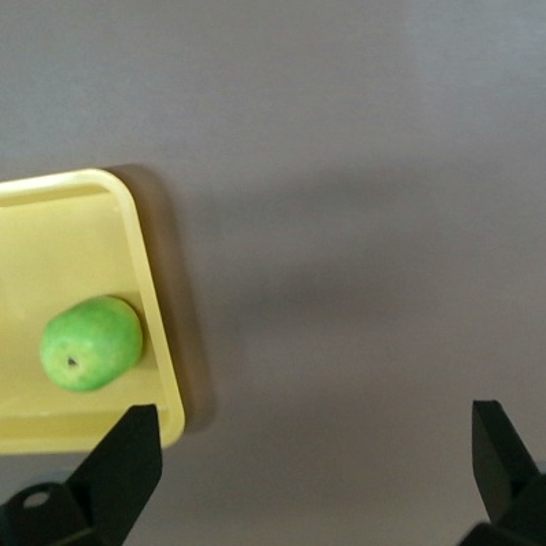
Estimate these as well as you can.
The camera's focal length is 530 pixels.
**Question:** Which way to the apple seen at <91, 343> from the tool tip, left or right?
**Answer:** left

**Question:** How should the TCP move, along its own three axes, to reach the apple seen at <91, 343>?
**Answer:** 7.9 inches left, 2.9 inches down, 10.5 inches forward

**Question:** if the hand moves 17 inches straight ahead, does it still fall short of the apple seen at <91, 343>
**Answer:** No

